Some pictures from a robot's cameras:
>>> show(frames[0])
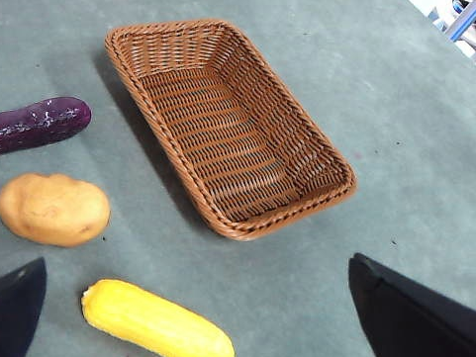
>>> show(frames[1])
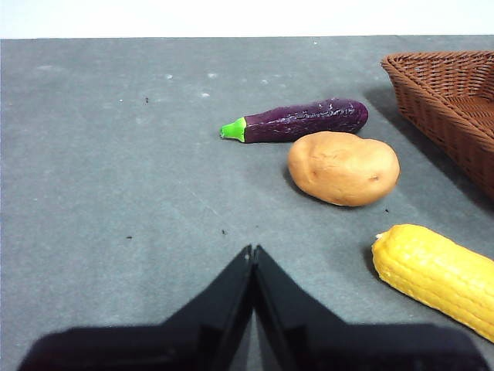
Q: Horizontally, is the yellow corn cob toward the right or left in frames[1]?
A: right
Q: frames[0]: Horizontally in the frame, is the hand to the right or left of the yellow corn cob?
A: right
